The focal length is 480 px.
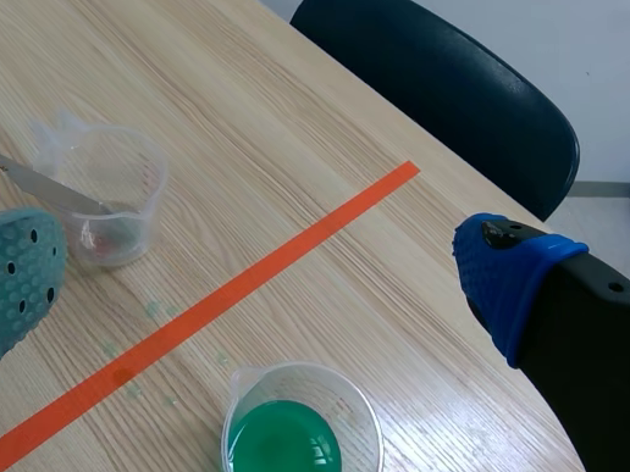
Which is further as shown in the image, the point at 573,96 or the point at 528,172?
the point at 573,96

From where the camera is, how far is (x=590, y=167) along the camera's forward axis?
5.245 ft

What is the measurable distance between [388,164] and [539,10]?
2.550ft

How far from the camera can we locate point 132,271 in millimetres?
398

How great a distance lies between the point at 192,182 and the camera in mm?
465

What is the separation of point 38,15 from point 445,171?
520 millimetres

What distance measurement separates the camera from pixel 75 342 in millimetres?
354

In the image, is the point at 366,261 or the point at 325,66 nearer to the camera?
the point at 366,261

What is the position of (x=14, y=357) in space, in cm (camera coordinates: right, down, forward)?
(-21.6, 8.8, 33.8)

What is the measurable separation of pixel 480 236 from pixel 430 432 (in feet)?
1.059

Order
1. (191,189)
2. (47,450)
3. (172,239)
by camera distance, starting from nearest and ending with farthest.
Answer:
(47,450) → (172,239) → (191,189)

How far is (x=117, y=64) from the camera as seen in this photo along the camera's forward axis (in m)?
0.535

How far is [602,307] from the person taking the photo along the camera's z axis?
2.91 inches

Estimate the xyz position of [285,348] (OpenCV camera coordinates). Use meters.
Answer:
(-0.024, 0.091, 0.392)

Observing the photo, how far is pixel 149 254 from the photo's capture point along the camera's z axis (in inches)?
16.15

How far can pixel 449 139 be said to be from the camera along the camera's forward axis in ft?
1.993

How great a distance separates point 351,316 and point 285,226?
0.352 ft

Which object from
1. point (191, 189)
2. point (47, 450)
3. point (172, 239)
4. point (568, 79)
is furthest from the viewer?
point (568, 79)

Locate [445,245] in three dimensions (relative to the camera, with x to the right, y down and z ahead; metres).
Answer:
(0.133, 0.010, 0.495)

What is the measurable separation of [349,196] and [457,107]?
0.210 m

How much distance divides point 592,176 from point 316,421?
1653 millimetres

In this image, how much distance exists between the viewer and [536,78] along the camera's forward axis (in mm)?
1215

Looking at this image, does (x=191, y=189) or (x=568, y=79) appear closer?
(x=191, y=189)
